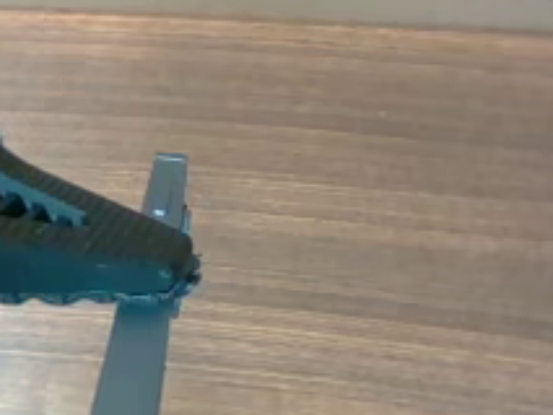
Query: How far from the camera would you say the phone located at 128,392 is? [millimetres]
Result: around 98 millimetres
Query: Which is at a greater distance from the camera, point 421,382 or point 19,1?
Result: point 19,1
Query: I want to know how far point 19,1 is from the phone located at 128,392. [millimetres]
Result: around 595 millimetres
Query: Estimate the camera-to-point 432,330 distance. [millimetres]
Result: around 512 millimetres
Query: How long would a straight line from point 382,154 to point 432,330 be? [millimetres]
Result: around 127 millimetres
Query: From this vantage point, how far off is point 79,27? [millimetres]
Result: around 631 millimetres
